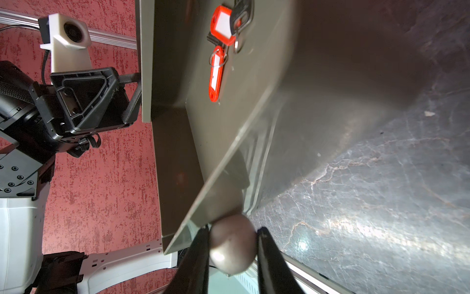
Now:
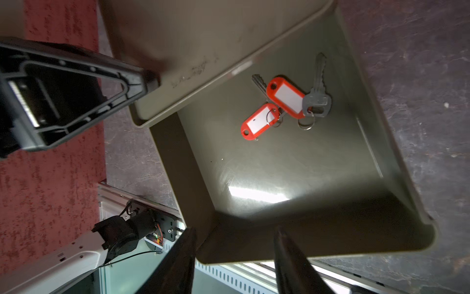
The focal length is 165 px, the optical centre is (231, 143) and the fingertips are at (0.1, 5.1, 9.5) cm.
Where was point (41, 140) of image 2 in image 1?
[73, 123]
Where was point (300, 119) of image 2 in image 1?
[235, 45]
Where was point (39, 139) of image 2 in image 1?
[72, 123]
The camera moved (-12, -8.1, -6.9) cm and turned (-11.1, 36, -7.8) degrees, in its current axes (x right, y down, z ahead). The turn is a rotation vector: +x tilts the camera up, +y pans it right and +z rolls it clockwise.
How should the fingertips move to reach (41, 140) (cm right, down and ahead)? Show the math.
In image 1: (73, 123)
Lens distortion: small
With the camera's turn undone = (73, 123) rotated by (11.1, -36, 7.8) degrees = (-824, -181)
Disparity in x = -824 - 41 = -865 px
Pixels from centre = -824 - 231 = -1055 px
Depth = (focal length * move right - pixels from centre * move ahead) / disparity = (165 * (-12) - (-1055) * (-6.9)) / (-865) = (-1980 - 7279.5) / (-865) = -9259.5 / (-865) = 10.7 cm
Right of the camera = (x - centre x) * depth / focal length = (41 - 231) * 10.7 / 165 = -12.3 cm
Down from the camera = (y - centre y) * depth / focal length = (140 - 143) * 10.7 / 165 = -0.2 cm
Offset = (right, down, depth) - fingertips = (-12.3, -0.2, 10.7) - (0.1, 5.1, 9.5) = (-12.4, -5.3, 1.2) cm
If I closed now, would that point be between the fingertips? no
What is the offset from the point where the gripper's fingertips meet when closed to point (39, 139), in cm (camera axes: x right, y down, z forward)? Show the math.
In image 1: (72, 123)
Lens distortion: small
With the camera's turn undone = (72, 123) rotated by (11.1, -36, 7.8) degrees = (-847, -187)
Disparity in x = -847 - 39 = -886 px
Pixels from centre = -847 - 231 = -1078 px
Depth = (focal length * move right - pixels from centre * move ahead) / disparity = (165 * (-12) - (-1078) * (-6.9)) / (-886) = (-1980 - 7438.2) / (-886) = -9418.2 / (-886) = 10.6 cm
Right of the camera = (x - centre x) * depth / focal length = (39 - 231) * 10.6 / 165 = -12.3 cm
Down from the camera = (y - centre y) * depth / focal length = (139 - 143) * 10.6 / 165 = -0.3 cm
Offset = (right, down, depth) - fingertips = (-12.3, -0.3, 10.6) - (0.1, 5.1, 9.5) = (-12.4, -5.4, 1.1) cm
If I closed now, would that point be between the fingertips? no
